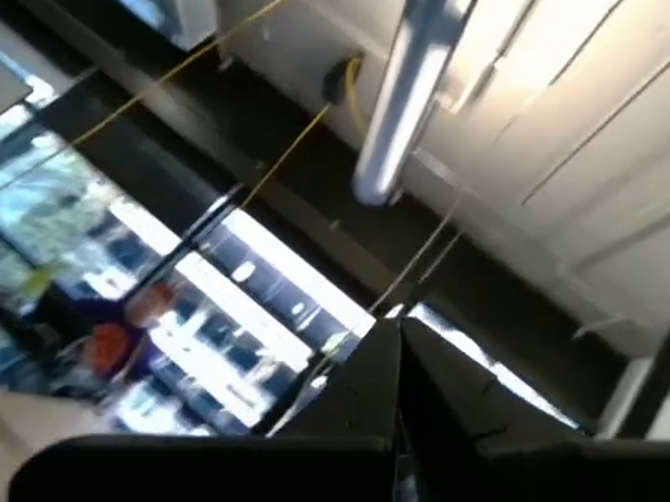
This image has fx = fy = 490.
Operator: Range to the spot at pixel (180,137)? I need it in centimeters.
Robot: 390.7 cm
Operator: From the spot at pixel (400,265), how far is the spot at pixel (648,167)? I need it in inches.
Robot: 71.4 in
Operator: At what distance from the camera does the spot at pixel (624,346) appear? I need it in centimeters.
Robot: 358.2 cm
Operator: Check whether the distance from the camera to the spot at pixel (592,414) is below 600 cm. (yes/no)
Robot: yes
